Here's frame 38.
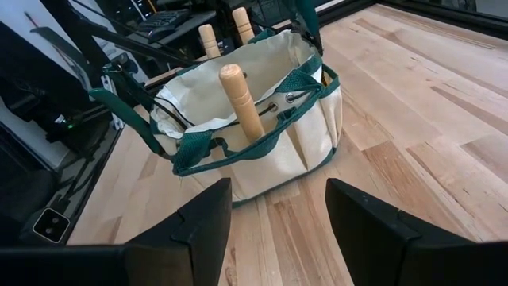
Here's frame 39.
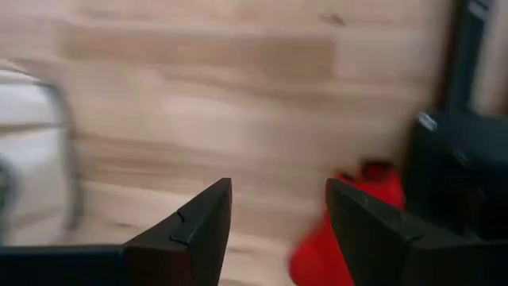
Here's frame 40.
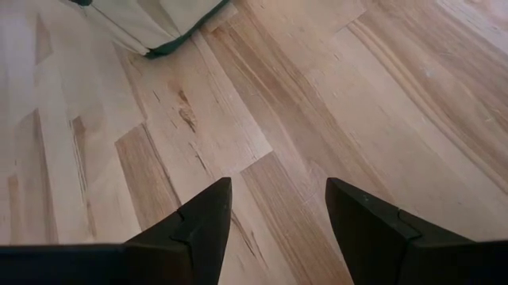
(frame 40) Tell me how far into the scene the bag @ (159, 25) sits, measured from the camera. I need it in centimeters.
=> 23.3
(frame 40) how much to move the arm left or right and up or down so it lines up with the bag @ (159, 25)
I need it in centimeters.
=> 10.2 to the left and 7.5 up
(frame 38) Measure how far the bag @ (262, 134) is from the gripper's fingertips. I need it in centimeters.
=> 11.7
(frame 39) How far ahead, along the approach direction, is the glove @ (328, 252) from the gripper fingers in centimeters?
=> 7.2
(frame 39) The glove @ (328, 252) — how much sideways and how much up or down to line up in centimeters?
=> 4.7 to the right and 10.4 down
